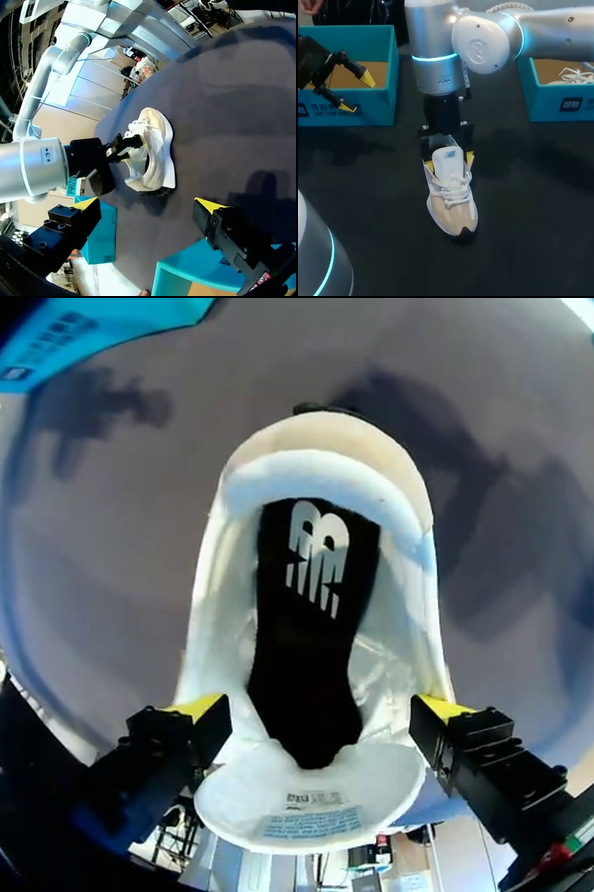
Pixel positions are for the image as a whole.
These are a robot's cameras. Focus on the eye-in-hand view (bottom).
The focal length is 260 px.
<question>Guess how far the black insole seen at <304, 620> is from the lens. (in inches) Reply in plain English.</question>
<answer>The camera is separated from the black insole seen at <304, 620> by 5.4 in.</answer>
<question>What's the camera's distance to point <474, 668>? (in inches) Reply in plain English.</question>
<answer>From where the picture was taken, point <474, 668> is about 7.3 in away.</answer>
<question>Report the depth value at point <138, 589>. (in inches) Reply in plain English.</question>
<answer>In camera coordinates, point <138, 589> has a depth of 7.6 in.</answer>
<question>Need the closer of point <427, 753> and point <464, 738> to the camera. Reply in plain English.</question>
<answer>For point <427, 753> versus point <464, 738>, closer to the camera is point <464, 738>.</answer>
<question>Let me know the depth of point <178, 717>. (in inches) Reply in plain English.</question>
<answer>The range from the camera to point <178, 717> is 3.0 in.</answer>
<question>What's the distance from my viewpoint to point <536, 663>? (in inches) Reply in plain English.</question>
<answer>The camera sees point <536, 663> at a depth of 7.0 in.</answer>
<question>Camera-to-point <495, 524> range? (in inches) Reply in plain English.</question>
<answer>Along the camera's viewing axis, point <495, 524> is 5.6 in out.</answer>
